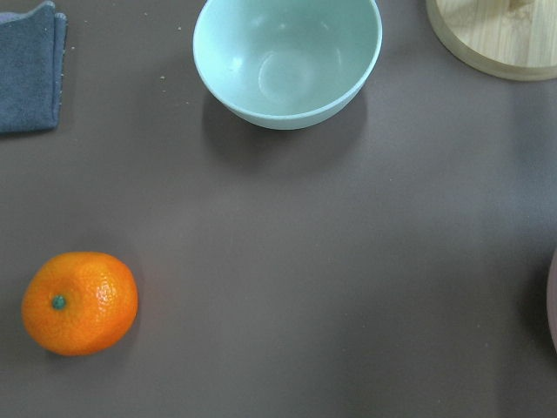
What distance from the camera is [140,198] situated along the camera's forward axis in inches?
12.88

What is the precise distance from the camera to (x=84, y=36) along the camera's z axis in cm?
37.5

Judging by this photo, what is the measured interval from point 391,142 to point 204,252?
16.9 centimetres

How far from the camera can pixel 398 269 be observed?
0.954 feet

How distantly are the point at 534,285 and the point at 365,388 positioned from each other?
0.14 metres

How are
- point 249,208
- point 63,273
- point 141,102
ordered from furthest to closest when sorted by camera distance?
point 141,102 → point 249,208 → point 63,273

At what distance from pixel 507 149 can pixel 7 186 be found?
0.41m

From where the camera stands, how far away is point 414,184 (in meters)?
0.30

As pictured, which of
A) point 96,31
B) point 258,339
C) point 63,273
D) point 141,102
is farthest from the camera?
point 96,31

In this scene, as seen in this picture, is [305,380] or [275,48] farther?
[275,48]

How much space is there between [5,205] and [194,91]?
0.19 meters

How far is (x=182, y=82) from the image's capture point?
35.1 centimetres

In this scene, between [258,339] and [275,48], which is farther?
[275,48]

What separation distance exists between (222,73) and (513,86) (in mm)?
228

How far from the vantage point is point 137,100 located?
1.152 feet

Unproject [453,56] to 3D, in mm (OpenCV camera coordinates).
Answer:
(142, -124, 328)

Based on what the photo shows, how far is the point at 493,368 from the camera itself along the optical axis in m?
0.27

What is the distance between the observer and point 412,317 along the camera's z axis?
28.1 centimetres

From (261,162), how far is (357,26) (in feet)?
0.41

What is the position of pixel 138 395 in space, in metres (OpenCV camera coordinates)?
(-0.101, 0.135, 0.288)

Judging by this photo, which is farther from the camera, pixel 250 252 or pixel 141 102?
pixel 141 102

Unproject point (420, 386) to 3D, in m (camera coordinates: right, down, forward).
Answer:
(0.095, 0.120, 0.270)

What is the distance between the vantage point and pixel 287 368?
282mm
